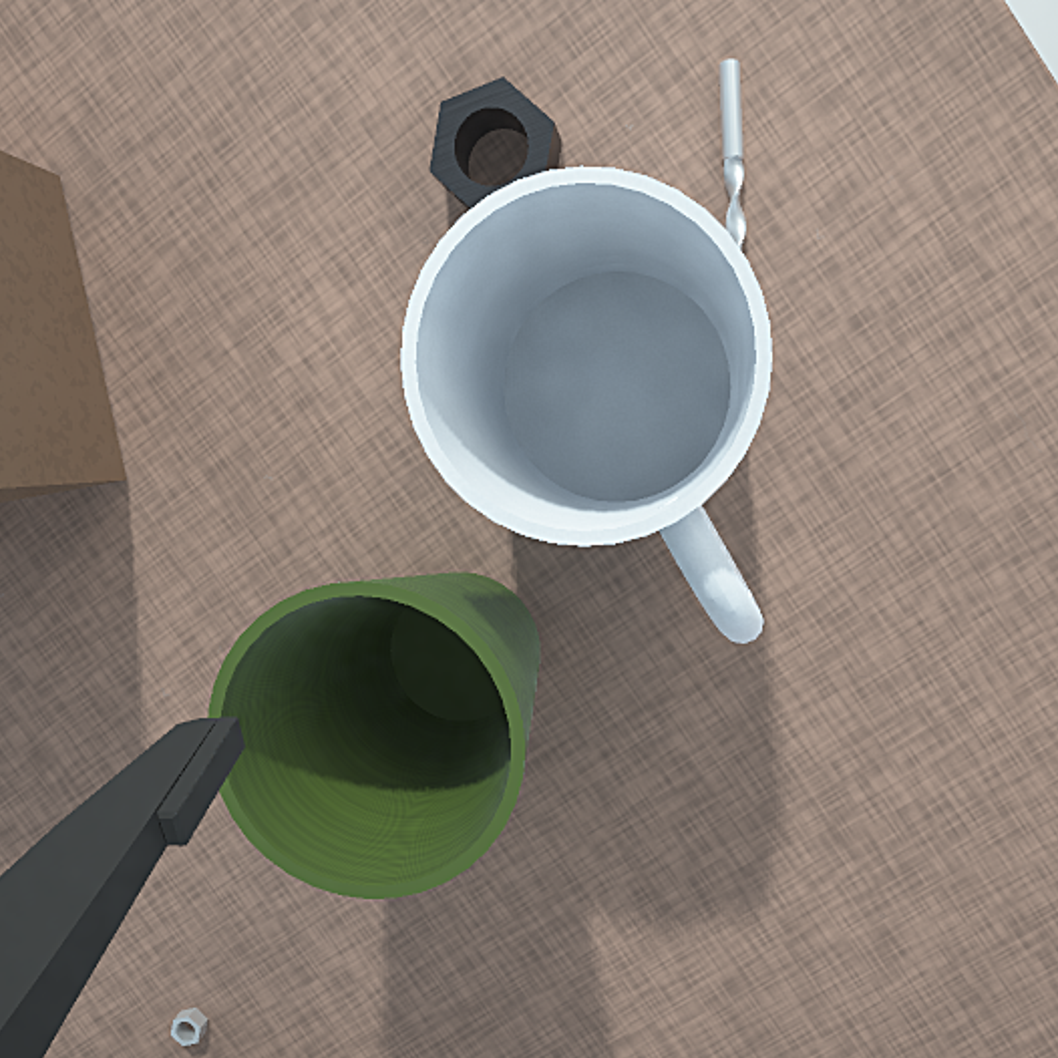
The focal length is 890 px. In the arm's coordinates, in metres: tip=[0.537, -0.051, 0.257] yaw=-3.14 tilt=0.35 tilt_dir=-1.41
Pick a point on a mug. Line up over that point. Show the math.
Mug: pixel (594, 369)
Going straight down, the gripper lands at: (677, 557)
Error right in the image ≈ -0.025 m
Error up in the image ≈ 0.056 m
Image right, in the arm's axes = (cos(yaw), sin(yaw)) = (cos(-3.14), sin(-3.14)) = (-1.000, -0.002)
Image up, in the arm's axes = (-sin(yaw), cos(yaw)) = (0.002, -1.000)
Move = error right × image right + error up × image up = -0.025 × (-1.000, -0.002) + 0.056 × (0.002, -1.000) = (0.025, -0.056) m
New position = tip + move = (0.537, -0.051) + (0.025, -0.056) = (0.562, -0.107) m
Distance to move = √(0.025² + (-0.056)²) = 0.061 m
Lined up to begin with (within 0.02 m)? 0.061 ≥ 0.02, so no
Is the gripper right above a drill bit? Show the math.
Drill bit: pixel (733, 145)
Going straight down, the gripper lands at: (677, 557)
Error right in the image ≈ 0.015 m
Error up in the image ≈ 0.117 m
Image right, in the arm's axes = (cos(yaw), sin(yaw)) = (cos(-3.14), sin(-3.14)) = (-1.000, -0.002)
Image up, in the arm's axes = (-sin(yaw), cos(yaw)) = (0.002, -1.000)
Move = error right × image right + error up × image up = 0.015 × (-1.000, -0.002) + 0.117 × (0.002, -1.000) = (-0.015, -0.117) m
New position = tip + move = (0.537, -0.051) + (-0.015, -0.117) = (0.522, -0.168) m
Distance to move = √((-0.015)² + (-0.117)²) = 0.118 m
Lined up (within 0.02 m)? 0.118 ≥ 0.02, so no
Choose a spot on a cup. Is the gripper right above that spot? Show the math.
Cup: pixel (381, 729)
Going straight down, the gripper lands at: (677, 557)
Error right in the image ≈ -0.085 m
Error up in the image ≈ -0.046 m
Image right, in the arm's axes = (cos(yaw), sin(yaw)) = (cos(-3.14), sin(-3.14)) = (-1.000, -0.002)
Image up, in the arm's axes = (-sin(yaw), cos(yaw)) = (0.002, -1.000)
Move = error right × image right + error up × image up = -0.085 × (-1.000, -0.002) + (-0.046) × (0.002, -1.000) = (0.085, 0.046) m
New position = tip + move = (0.537, -0.051) + (0.085, 0.046) = (0.622, -0.005) m
Distance to move = √(0.085² + 0.046²) = 0.097 m
Lined up (within 0.02 m)? 0.097 ≥ 0.02, so no
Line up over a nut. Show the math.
Nut: pixel (479, 121)
Going straight down, the gripper lands at: (677, 557)
Error right in the image ≈ -0.056 m
Error up in the image ≈ 0.125 m
Image right, in the arm's axes = (cos(yaw), sin(yaw)) = (cos(-3.14), sin(-3.14)) = (-1.000, -0.002)
Image up, in the arm's axes = (-sin(yaw), cos(yaw)) = (0.002, -1.000)
Move = error right × image right + error up × image up = -0.056 × (-1.000, -0.002) + 0.125 × (0.002, -1.000) = (0.056, -0.125) m
New position = tip + move = (0.537, -0.051) + (0.056, -0.125) = (0.593, -0.176) m
Distance to move = √(0.056² + (-0.125)²) = 0.137 m
Lined up to begin with (within 0.02 m)? 0.137 ≥ 0.02, so no
